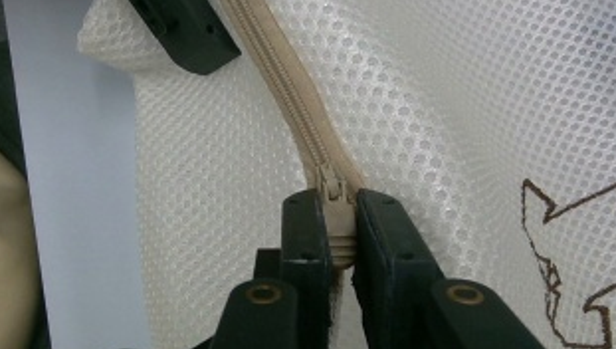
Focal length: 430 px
What is the range offset of the surface at 462,6 behind the surface at 470,189, in mm? Number only.
Answer: 79
Are the camera and the surface at 389,229 separated by more than 30 mm?
Answer: yes
camera to the surface at 159,141 longer than camera to the surface at 52,131?
Answer: no
Which is nearer in depth, the surface at 252,322 or the surface at 129,268?
Answer: surface at 252,322
The surface at 389,229 to the surface at 52,131, how far, in mm? Number only.
Answer: 158
Estimate how far the surface at 129,268 lies from the surface at 462,6 in the physical scene. [mm] Number only.
Answer: 171
